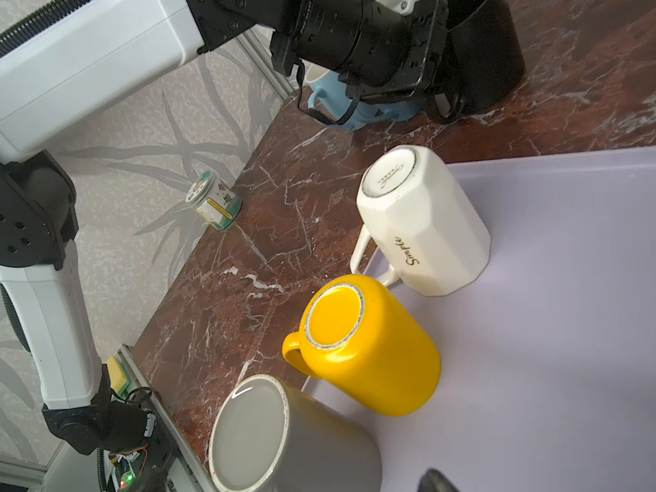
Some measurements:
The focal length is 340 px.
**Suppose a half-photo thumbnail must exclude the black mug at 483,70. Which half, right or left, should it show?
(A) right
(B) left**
(B) left

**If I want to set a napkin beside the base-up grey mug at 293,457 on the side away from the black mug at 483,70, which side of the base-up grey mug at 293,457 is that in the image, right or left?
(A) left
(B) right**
(A) left

